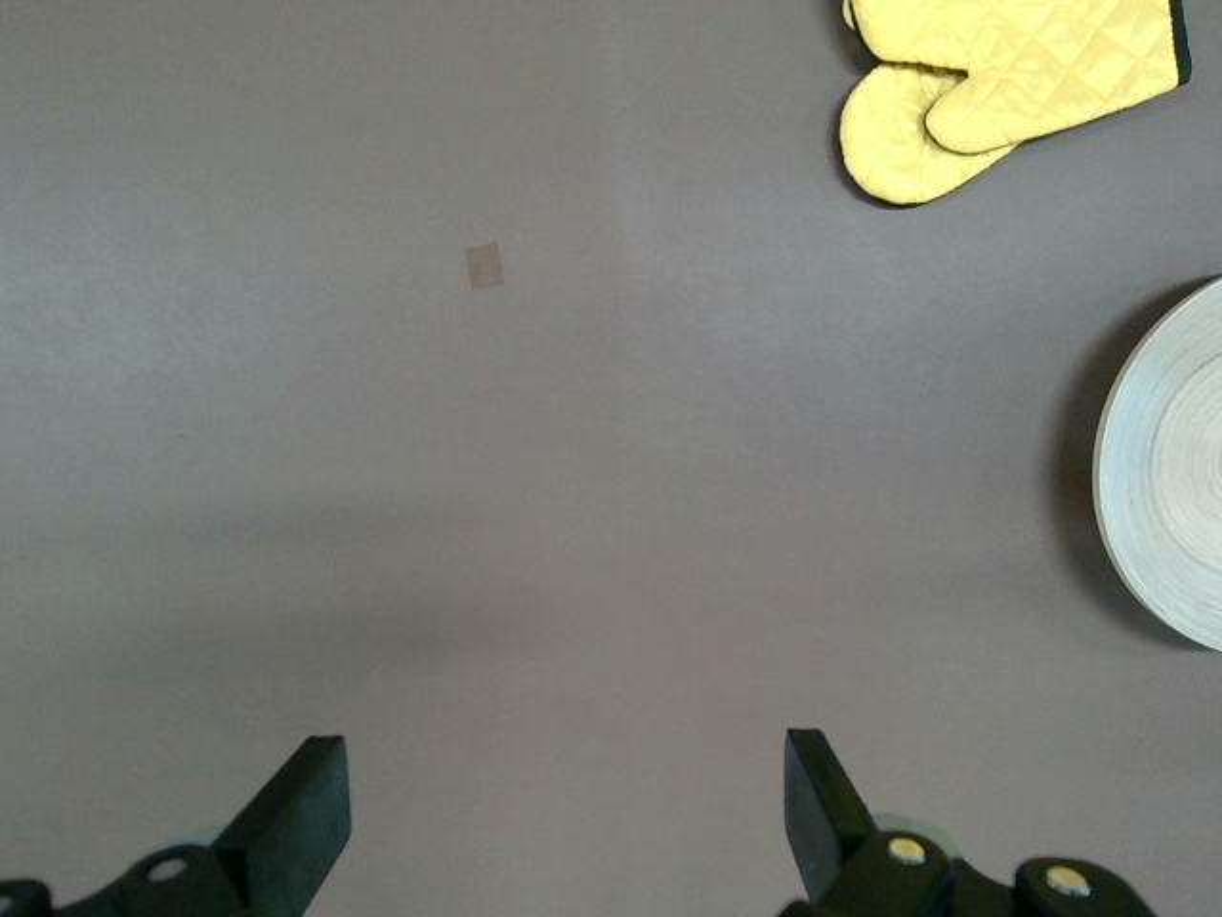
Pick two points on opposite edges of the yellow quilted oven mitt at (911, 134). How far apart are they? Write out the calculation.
Actual size ≈ 10.1 cm
Endpoints: (869, 74), (952, 191)
Size in the image = √((952 - 869)² + (191 - 74)²) = 143 px
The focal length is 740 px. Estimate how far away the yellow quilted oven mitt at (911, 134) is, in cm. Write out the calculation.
Depth = focal length × actual size / size in the image = 740 × 10.1 / 143 = 52.3 cm
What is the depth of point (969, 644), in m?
0.585
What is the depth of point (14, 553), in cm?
54.4
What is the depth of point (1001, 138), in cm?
51.1
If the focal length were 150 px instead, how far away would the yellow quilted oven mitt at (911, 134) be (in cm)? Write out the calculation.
Depth = focal length × actual size / size in the image = 150 × 10.1 / 143 = 10.6 cm
